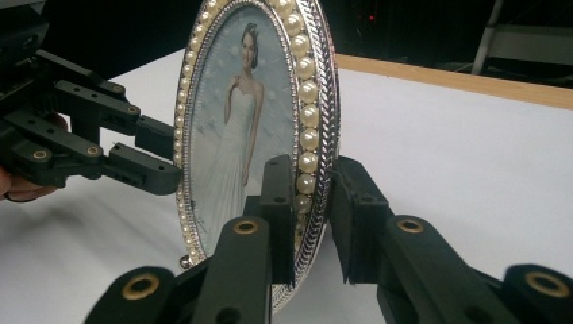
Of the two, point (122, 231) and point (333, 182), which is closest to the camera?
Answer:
point (333, 182)
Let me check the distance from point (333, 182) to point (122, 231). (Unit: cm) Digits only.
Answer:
20.6
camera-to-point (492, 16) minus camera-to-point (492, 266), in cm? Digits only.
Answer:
109.4
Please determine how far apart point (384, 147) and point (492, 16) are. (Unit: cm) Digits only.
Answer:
142.7
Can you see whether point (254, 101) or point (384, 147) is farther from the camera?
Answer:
point (384, 147)
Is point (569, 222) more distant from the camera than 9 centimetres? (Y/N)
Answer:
Y
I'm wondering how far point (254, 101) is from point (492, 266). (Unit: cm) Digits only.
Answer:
18.1
